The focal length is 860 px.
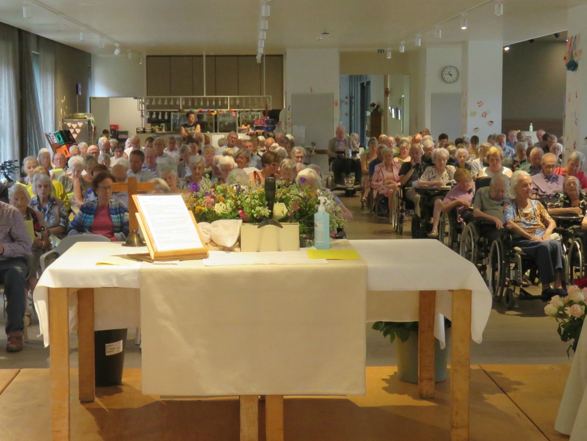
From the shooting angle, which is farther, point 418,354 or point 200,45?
point 200,45

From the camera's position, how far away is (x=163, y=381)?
3.37 metres

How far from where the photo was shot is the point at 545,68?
2394 cm

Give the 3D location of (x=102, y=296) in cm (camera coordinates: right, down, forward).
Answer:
(-89, 35, 397)

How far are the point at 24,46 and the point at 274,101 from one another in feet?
26.2

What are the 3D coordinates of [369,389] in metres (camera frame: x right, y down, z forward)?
(0.37, 0.83, 4.25)

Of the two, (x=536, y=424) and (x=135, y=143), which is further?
(x=135, y=143)

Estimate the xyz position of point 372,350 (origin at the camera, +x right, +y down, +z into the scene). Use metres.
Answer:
(0.50, 0.83, 5.48)

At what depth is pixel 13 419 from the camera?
3811mm

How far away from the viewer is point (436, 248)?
12.7 ft

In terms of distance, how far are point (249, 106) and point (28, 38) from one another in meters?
7.44

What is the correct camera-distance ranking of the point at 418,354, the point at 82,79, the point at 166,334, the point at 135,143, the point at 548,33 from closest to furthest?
1. the point at 166,334
2. the point at 418,354
3. the point at 135,143
4. the point at 548,33
5. the point at 82,79

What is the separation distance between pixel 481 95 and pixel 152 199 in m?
14.8

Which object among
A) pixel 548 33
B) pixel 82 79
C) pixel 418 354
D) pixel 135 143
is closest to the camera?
pixel 418 354

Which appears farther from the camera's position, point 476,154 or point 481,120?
point 481,120

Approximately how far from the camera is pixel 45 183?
692 centimetres

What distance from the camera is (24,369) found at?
15.0ft

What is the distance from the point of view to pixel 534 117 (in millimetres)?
24105

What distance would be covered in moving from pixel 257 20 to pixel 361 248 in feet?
33.6

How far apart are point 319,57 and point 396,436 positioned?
54.9 feet

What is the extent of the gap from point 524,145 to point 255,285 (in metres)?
10.1

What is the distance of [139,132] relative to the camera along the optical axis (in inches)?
724

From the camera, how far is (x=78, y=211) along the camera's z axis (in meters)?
7.11
